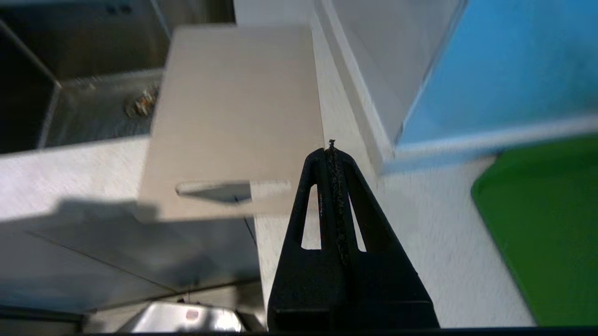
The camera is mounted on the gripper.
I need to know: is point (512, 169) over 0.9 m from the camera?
no
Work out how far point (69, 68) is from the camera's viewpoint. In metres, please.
Around 0.723 m.
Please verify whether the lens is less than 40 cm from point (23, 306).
no
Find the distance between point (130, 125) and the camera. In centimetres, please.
70.6 cm or so.
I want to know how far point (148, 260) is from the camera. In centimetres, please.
The depth is 63.2 cm.
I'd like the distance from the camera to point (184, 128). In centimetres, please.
It's about 45.1 cm away.
